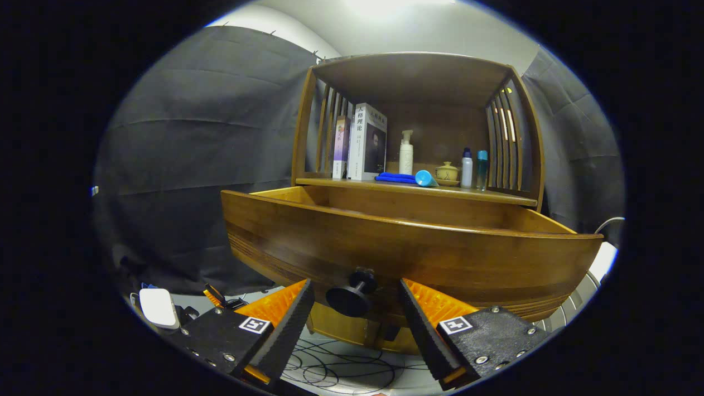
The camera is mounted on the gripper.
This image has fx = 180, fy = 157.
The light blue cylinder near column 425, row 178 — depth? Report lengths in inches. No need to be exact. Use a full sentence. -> By my estimate, the light blue cylinder near column 425, row 178 is 13 inches from the camera.
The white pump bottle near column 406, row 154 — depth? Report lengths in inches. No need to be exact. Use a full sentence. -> By my estimate, the white pump bottle near column 406, row 154 is 22 inches from the camera.
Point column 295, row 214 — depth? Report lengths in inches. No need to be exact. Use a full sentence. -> By my estimate, point column 295, row 214 is 7 inches from the camera.
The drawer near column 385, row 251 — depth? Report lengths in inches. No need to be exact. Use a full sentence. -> By my estimate, the drawer near column 385, row 251 is 5 inches from the camera.
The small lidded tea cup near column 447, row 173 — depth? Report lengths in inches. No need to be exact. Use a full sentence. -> By my estimate, the small lidded tea cup near column 447, row 173 is 19 inches from the camera.
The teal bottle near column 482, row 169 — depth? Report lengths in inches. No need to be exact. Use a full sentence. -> By my estimate, the teal bottle near column 482, row 169 is 18 inches from the camera.
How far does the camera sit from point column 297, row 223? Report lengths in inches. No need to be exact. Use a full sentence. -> Point column 297, row 223 appears at a camera distance of 7 inches.
